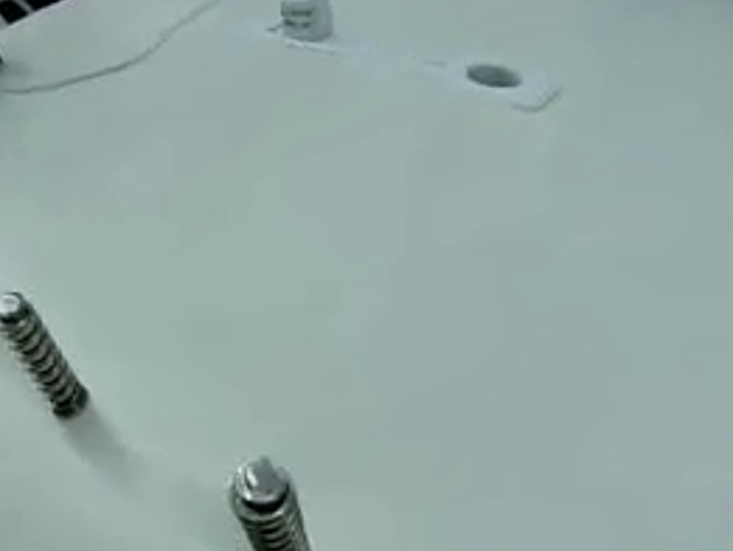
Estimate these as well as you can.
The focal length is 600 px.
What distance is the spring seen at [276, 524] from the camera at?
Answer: 0.13 m.
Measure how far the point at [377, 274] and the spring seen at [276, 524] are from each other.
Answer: 0.15 m.
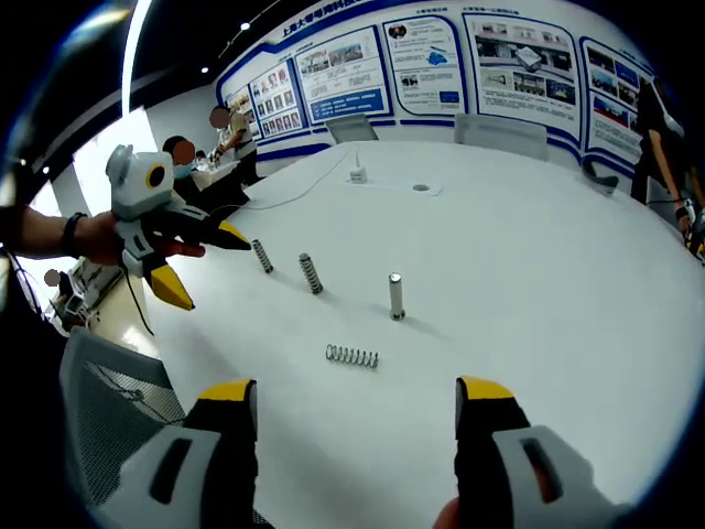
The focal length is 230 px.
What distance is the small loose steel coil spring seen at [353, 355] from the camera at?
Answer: 0.22 m.
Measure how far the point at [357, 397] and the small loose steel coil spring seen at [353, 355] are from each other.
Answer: 0.04 m.
